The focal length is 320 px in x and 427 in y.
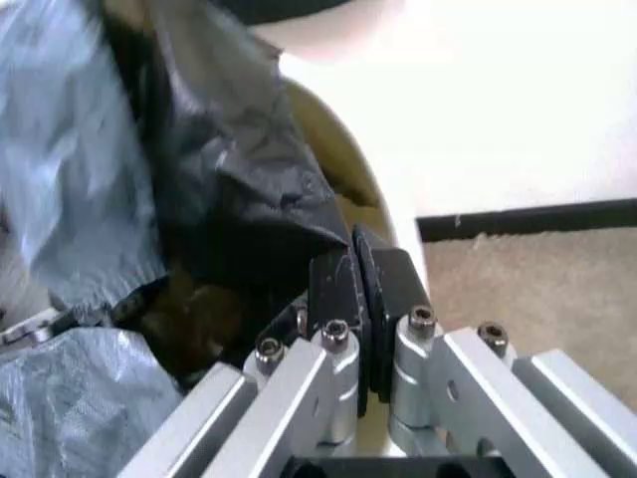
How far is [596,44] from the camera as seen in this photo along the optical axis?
418 millimetres

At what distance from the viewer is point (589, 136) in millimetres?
501

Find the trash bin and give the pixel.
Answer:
[347,170]

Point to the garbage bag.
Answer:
[228, 189]

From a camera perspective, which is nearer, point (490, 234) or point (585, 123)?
point (585, 123)

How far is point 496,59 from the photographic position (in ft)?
1.46

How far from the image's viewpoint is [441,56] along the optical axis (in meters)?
0.45

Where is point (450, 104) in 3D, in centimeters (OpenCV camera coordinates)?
(21.2, -15.9, 49.7)

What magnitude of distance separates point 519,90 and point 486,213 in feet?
0.67

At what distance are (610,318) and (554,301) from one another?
0.254 feet

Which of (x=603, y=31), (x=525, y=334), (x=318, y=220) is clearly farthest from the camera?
(x=525, y=334)

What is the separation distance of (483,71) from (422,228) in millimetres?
265

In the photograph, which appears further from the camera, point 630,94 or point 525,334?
point 525,334

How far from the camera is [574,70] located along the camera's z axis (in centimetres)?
44.2

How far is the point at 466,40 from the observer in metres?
0.44

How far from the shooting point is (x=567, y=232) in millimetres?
613

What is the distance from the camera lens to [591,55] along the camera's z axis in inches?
16.81

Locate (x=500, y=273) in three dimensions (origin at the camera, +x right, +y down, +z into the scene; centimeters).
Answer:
(35.8, 4.6, 61.4)

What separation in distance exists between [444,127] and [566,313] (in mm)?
323
